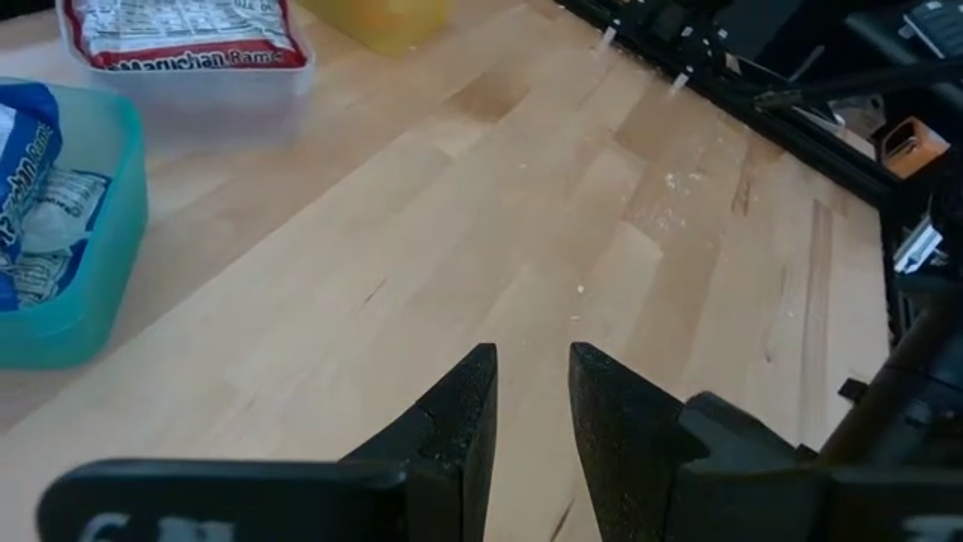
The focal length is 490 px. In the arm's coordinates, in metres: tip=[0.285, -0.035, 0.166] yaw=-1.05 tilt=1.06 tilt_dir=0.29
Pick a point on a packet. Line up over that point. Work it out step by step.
Packet: at (136, 35)
Going straight down, the gripper lands at: (375, 519)
Gap right in the image ≈ -0.182 m
Gap up in the image ≈ 0.224 m
Image right, in the arm's axes = (cos(yaw), sin(yaw)) = (cos(-1.05), sin(-1.05)) = (0.498, -0.867)
Image up, in the arm's axes = (-sin(yaw), cos(yaw)) = (0.867, 0.498)
Move = gap right × image right + gap up × image up = -0.182 × (0.498, -0.867) + 0.224 × (0.867, 0.498) = (0.104, 0.269) m
Target = tip + move = (0.285, -0.035) + (0.104, 0.269) = (0.389, 0.234) m
Length of the move = √(0.104² + 0.269²) = 0.288 m
Lined up before the move (within 0.02 m)? 0.288 ≥ 0.02, so no
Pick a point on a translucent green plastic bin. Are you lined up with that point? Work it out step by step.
Translucent green plastic bin: at (54, 333)
Going straight down, the gripper lands at: (375, 519)
Gap right in the image ≈ -0.149 m
Gap up in the image ≈ 0.053 m
Image right, in the arm's axes = (cos(yaw), sin(yaw)) = (cos(-1.05), sin(-1.05)) = (0.498, -0.867)
Image up, in the arm's axes = (-sin(yaw), cos(yaw)) = (0.867, 0.498)
Move = gap right × image right + gap up × image up = -0.149 × (0.498, -0.867) + 0.053 × (0.867, 0.498) = (-0.028, 0.156) m
Target = tip + move = (0.285, -0.035) + (-0.028, 0.156) = (0.257, 0.121) m
Length of the move = √((-0.028)² + 0.156²) = 0.158 m
Lined up (within 0.02 m)? 0.158 ≥ 0.02, so no
